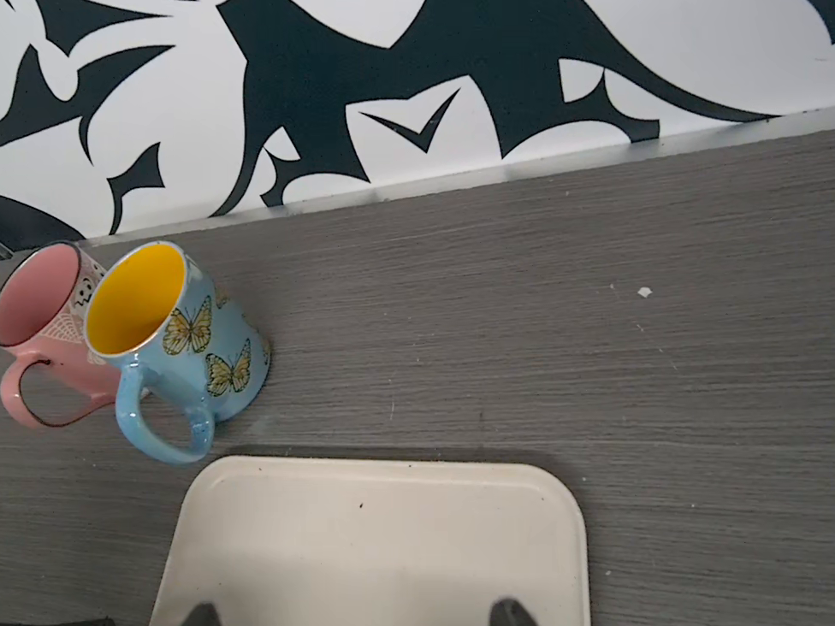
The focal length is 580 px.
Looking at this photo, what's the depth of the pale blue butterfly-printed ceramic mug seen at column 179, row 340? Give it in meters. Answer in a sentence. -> The pale blue butterfly-printed ceramic mug seen at column 179, row 340 lies at roughly 0.373 meters from the camera.
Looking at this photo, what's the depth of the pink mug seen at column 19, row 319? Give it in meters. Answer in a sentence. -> The pink mug seen at column 19, row 319 lies at roughly 0.443 meters from the camera.
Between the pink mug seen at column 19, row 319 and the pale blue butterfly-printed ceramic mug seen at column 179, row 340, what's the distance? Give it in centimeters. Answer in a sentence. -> The pink mug seen at column 19, row 319 and the pale blue butterfly-printed ceramic mug seen at column 179, row 340 sit about 16.1 centimeters from each other.
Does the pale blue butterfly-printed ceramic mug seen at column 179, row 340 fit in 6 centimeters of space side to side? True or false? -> False.
